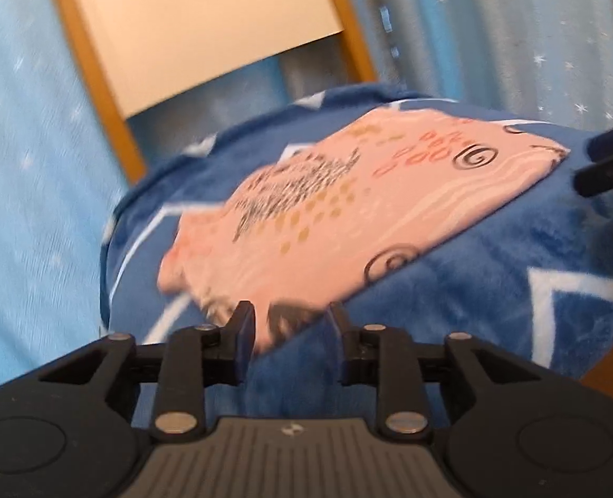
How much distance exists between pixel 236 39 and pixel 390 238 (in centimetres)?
37.4

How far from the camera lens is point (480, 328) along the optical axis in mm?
179

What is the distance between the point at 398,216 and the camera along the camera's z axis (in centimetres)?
24.1

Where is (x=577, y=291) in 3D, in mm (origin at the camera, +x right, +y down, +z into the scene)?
(147, 27, 176)

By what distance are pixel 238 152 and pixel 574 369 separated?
403 mm

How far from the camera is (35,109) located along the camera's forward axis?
14.11 inches

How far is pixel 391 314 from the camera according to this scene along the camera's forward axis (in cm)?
19.5

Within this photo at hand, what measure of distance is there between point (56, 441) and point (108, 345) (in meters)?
0.04

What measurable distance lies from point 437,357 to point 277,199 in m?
0.24

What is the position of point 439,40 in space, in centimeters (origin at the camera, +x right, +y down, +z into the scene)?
(21.8, -32.9, 54.2)

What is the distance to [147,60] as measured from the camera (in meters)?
0.42

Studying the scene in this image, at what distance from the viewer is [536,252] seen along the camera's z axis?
0.20 meters

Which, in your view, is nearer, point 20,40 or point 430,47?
point 20,40

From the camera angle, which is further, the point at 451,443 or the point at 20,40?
the point at 20,40

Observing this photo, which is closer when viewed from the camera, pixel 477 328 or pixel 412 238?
pixel 477 328

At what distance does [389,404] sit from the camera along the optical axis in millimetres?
68

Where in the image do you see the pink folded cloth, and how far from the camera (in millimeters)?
[341,216], 262 millimeters

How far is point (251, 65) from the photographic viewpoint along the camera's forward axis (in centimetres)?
50.8
